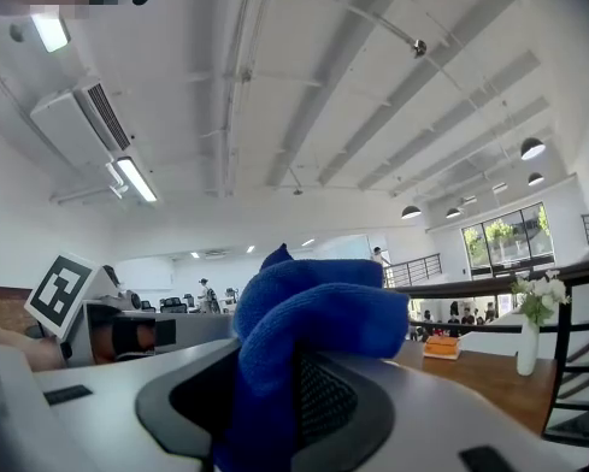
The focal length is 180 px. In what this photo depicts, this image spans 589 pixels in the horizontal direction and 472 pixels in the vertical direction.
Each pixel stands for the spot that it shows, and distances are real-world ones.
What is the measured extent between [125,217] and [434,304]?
436.73 inches

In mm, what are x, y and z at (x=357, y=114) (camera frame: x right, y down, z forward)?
(1197, -2247, 3057)

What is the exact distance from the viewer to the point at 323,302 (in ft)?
0.290

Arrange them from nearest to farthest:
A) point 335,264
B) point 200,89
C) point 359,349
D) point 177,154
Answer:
point 359,349
point 335,264
point 200,89
point 177,154

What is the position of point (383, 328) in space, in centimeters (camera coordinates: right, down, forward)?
(5.0, 4.9, 8.9)

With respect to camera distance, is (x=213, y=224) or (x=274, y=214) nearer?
(x=213, y=224)

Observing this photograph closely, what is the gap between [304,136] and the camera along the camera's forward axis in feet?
10.080

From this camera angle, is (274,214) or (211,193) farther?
(274,214)

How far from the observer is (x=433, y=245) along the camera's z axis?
6838mm

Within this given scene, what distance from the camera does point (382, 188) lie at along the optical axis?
5880 mm

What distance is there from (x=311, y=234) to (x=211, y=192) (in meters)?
2.899

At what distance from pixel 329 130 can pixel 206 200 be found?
10.375 feet

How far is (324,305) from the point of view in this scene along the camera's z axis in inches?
3.48

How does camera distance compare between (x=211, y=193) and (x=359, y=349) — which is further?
(x=211, y=193)

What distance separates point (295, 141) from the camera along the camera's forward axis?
3.307 meters

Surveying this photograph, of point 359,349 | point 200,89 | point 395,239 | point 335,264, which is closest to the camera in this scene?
point 359,349

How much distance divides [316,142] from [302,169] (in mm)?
946

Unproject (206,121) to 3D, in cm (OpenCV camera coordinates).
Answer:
(-121.3, -169.3, 223.0)

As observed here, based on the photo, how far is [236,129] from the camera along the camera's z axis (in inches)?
99.32

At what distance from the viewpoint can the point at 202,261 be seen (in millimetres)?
7253

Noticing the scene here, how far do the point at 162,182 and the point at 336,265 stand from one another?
13.822ft

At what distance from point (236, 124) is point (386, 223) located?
218.05 inches

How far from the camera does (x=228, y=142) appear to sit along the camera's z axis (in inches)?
100.07
